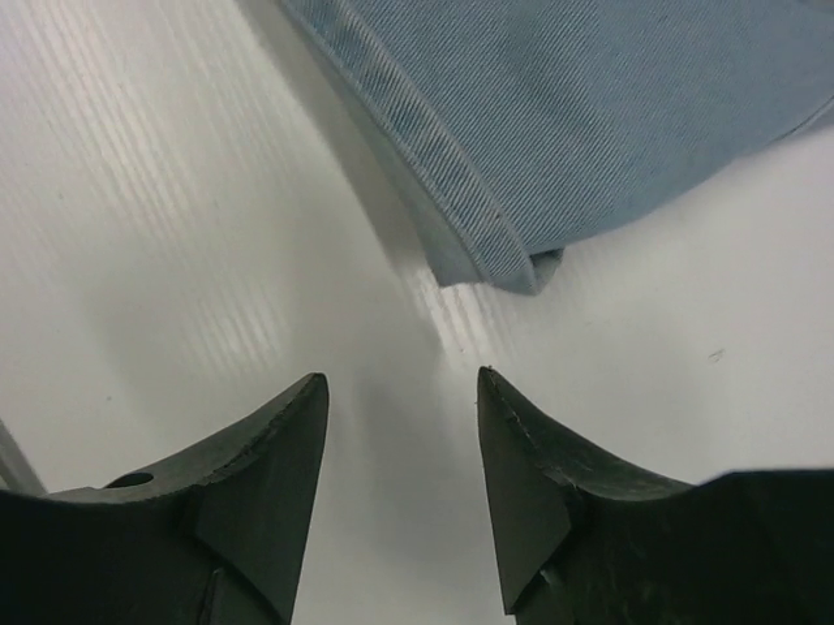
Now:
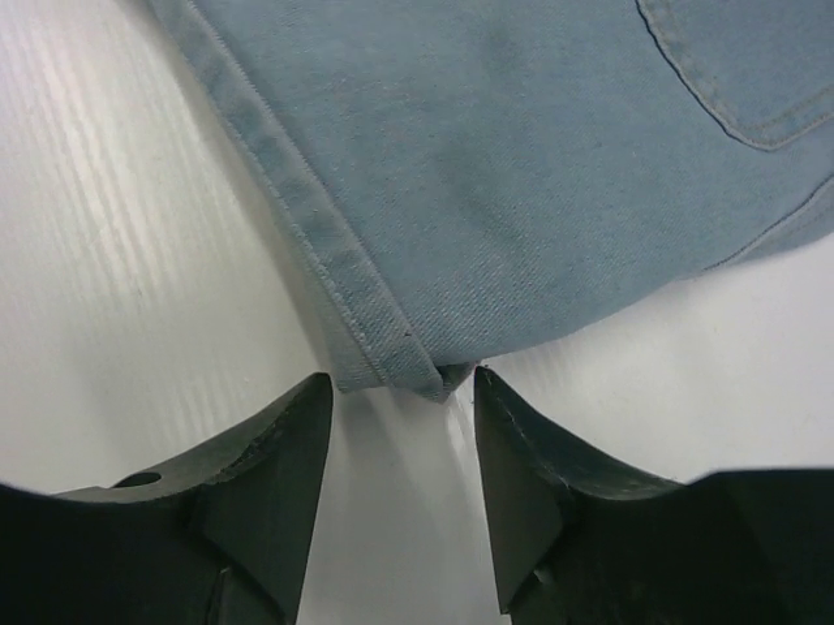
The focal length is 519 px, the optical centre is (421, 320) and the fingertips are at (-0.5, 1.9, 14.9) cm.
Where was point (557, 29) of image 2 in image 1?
out of view
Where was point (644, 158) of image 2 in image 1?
[711, 27]
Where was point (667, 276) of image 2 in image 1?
[736, 150]
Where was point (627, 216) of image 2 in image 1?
[696, 91]
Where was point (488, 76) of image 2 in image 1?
out of view
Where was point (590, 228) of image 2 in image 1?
[661, 106]
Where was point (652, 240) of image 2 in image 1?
[720, 114]
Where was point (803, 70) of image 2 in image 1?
out of view
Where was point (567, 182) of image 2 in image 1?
[635, 60]
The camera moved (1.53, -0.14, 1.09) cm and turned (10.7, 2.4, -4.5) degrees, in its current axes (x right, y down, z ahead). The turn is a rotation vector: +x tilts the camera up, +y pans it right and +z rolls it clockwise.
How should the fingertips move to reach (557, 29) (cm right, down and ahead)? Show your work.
In image 1: out of view, so can't triangulate
Depth ≈ 16.6 cm
Right of the camera ≈ 4.4 cm
Down from the camera ≈ -9.5 cm
From the fingertips = (right, down, depth) − fingertips = (4.4, -9.5, 16.6) − (-0.5, 1.9, 14.9) = (4.9, -11.4, 1.7) cm
Between the fingers? no
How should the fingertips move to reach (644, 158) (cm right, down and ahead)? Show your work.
In image 1: (711, 27)
Lens distortion: small, but the shift is too small to rely on once the turn is undone
Depth ≈ 16.4 cm
Right of the camera = (x − centre x) × depth / focal length = (644 − 421) × 16.4 / 519 = 7.0 cm
Down from the camera = (y − centre y) × depth / focal length = (158 − 320) × 16.4 / 519 = -5.1 cm
From the fingertips = (right, down, depth) − fingertips = (7.0, -5.1, 16.4) − (-0.5, 1.9, 14.9) = (7.5, -7.0, 1.5) cm
Between the fingers? no
